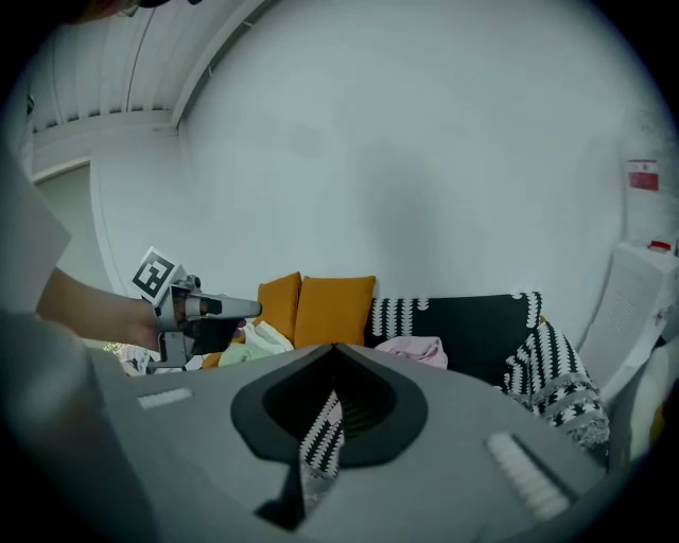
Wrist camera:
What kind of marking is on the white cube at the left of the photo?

It has a black-and-white square marker pattern, like a simple QR code.

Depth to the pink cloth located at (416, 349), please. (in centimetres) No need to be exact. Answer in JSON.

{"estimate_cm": 69}

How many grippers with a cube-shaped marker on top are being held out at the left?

There is one gripper with a cube-shaped marker.

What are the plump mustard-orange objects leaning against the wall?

Cushions

